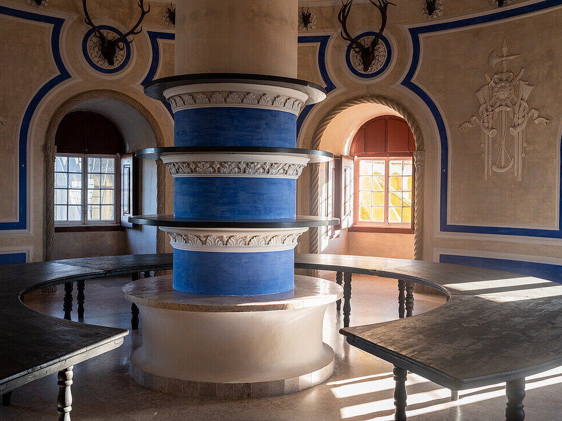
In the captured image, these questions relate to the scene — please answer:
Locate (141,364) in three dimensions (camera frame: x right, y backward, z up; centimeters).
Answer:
(-99, -376, -109)

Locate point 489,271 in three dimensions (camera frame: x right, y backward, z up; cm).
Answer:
(192, -488, -57)

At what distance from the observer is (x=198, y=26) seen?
3633 mm

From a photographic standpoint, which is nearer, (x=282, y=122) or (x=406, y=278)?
(x=282, y=122)

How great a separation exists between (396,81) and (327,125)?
1.14 meters

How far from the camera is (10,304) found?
334 cm

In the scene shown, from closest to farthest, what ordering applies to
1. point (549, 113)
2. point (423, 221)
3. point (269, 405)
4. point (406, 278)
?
point (269, 405) < point (406, 278) < point (549, 113) < point (423, 221)

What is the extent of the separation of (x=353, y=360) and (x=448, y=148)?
3.52 meters

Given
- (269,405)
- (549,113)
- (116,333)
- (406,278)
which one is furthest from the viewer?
(549,113)

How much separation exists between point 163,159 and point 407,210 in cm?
580

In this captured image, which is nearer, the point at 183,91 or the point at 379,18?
the point at 183,91

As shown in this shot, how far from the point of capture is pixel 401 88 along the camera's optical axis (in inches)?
277

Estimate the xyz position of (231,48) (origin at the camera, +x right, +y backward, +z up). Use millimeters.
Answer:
(-333, -3589, 1098)

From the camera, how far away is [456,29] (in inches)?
260

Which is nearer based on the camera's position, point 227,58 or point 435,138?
point 227,58

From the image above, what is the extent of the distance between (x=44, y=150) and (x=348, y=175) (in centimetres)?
475

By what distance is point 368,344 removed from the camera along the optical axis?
265 centimetres

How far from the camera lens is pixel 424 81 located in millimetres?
6873

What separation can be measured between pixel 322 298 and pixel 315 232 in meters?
4.09

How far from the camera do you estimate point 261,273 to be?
369 cm

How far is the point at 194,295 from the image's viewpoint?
3658 millimetres

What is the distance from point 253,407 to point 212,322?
1.95 ft

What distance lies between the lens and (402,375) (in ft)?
8.36
